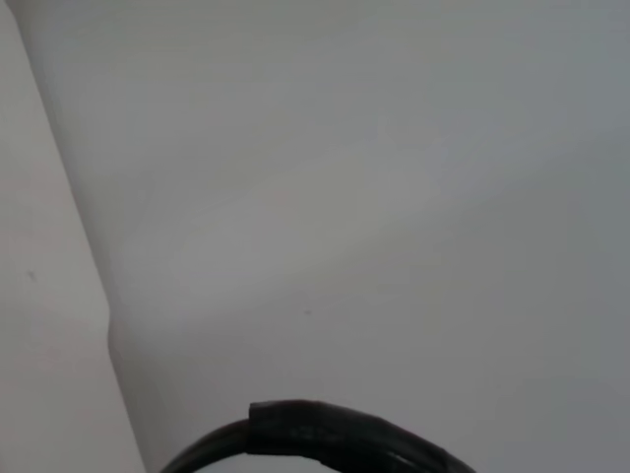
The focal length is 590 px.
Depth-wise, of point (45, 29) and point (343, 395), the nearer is point (343, 395).
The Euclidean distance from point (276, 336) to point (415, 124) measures 221 millimeters.
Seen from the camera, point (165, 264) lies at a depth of 544 millimeters.
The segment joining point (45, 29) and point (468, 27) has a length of 475 millimeters.
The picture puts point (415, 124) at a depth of 527 millimeters.
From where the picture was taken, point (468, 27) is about 549 millimeters away.
